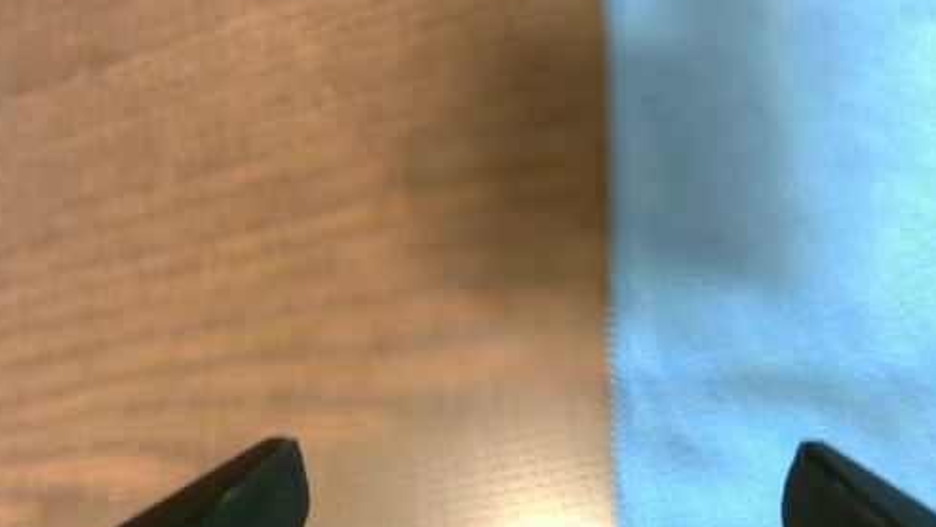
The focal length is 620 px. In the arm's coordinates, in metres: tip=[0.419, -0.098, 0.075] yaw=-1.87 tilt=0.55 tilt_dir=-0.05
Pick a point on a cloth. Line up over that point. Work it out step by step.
Cloth: at (879, 59)
Where the gripper would land: (578, 390)
Error right in the image ≈ 0.082 m
Error up in the image ≈ 0.092 m
Image right, in the arm's axes = (cos(yaw), sin(yaw)) = (cos(-1.87), sin(-1.87)) = (-0.295, -0.956)
Image up, in the arm's axes = (-sin(yaw), cos(yaw)) = (0.956, -0.295)
Move = error right × image right + error up × image up = 0.082 × (-0.295, -0.956) + 0.092 × (0.956, -0.295) = (0.064, -0.106) m
New position = tip + move = (0.419, -0.098) + (0.064, -0.106) = (0.483, -0.204) m
Length of the move = √(0.064² + (-0.106)²) = 0.124 m
Lined up before moving (within 0.02 m)? 0.124 ≥ 0.02, so no
